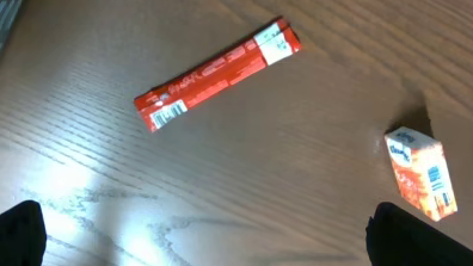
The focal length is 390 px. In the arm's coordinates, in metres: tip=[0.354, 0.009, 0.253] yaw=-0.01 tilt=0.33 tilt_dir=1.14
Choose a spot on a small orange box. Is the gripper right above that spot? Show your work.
Small orange box: at (417, 153)
Spot straight below the gripper: (161, 78)
Error right in the image ~ 0.222 m
Error up in the image ~ -0.061 m
Image right, in the arm's axes = (cos(yaw), sin(yaw)) = (cos(-0.01), sin(-0.01)) = (1.000, -0.010)
Image up, in the arm's axes = (-sin(yaw), cos(yaw)) = (0.010, 1.000)
Move = error right * image right + error up * image up = 0.222 * (1.000, -0.010) + (-0.061) * (0.010, 1.000) = (0.221, -0.063) m
New position = tip + move = (0.354, 0.009) + (0.221, -0.063) = (0.575, -0.054) m
Distance to move = sqrt(0.221**2 + (-0.063)**2) = 0.230 m
Lined up (within 0.02 m)? 0.230 >= 0.02, so no
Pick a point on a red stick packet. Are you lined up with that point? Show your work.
Red stick packet: at (270, 44)
Spot straight below the gripper: (161, 78)
Error right in the image ~ 0.098 m
Error up in the image ~ 0.032 m
Image right, in the arm's axes = (cos(yaw), sin(yaw)) = (cos(-0.01), sin(-0.01)) = (1.000, -0.010)
Image up, in the arm's axes = (-sin(yaw), cos(yaw)) = (0.010, 1.000)
Move = error right * image right + error up * image up = 0.098 * (1.000, -0.010) + 0.032 * (0.010, 1.000) = (0.098, 0.031) m
New position = tip + move = (0.354, 0.009) + (0.098, 0.031) = (0.452, 0.040) m
Distance to move = sqrt(0.098**2 + 0.031**2) = 0.103 m
Lined up (within 0.02 m)? 0.103 >= 0.02, so no
